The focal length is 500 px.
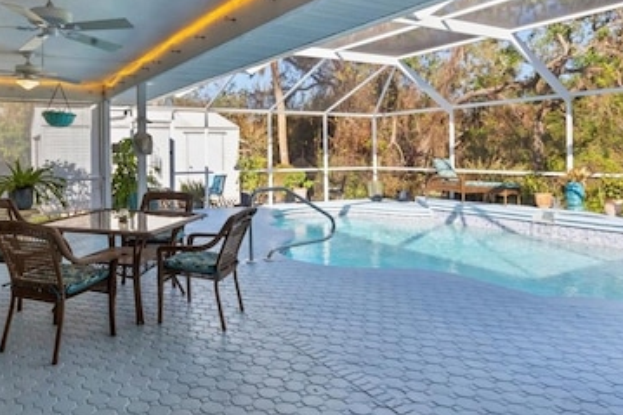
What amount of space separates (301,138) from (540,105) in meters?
5.32

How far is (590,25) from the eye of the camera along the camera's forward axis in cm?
963

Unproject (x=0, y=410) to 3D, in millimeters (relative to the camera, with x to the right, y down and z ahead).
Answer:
(-1589, 1039, 2429)

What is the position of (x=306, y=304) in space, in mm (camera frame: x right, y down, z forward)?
(-76, 805, 4368)

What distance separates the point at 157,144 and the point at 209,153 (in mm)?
1325

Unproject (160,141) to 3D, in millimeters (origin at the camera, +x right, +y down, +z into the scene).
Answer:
(-3582, -1559, 11320)

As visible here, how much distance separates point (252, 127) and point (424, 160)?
14.4 feet

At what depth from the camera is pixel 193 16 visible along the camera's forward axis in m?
4.61

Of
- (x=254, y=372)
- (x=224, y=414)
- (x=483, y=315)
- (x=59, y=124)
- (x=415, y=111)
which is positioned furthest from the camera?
(x=415, y=111)

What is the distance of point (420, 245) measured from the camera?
27.6 feet

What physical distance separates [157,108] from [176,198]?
21.8ft

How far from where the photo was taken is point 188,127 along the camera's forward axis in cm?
1153

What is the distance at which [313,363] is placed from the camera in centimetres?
318

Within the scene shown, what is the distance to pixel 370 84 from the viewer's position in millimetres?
12700

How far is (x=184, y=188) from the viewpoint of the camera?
10918 mm

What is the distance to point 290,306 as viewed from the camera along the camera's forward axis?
169 inches

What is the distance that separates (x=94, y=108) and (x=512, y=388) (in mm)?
8420

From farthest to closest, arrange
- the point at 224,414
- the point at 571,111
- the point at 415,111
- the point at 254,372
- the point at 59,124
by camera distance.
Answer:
the point at 415,111 → the point at 571,111 → the point at 59,124 → the point at 254,372 → the point at 224,414

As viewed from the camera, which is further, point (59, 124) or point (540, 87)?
point (540, 87)

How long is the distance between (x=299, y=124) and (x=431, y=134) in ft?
10.6

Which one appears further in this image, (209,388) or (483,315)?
(483,315)

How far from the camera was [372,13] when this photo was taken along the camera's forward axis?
12.8 ft

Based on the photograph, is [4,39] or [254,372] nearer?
[254,372]
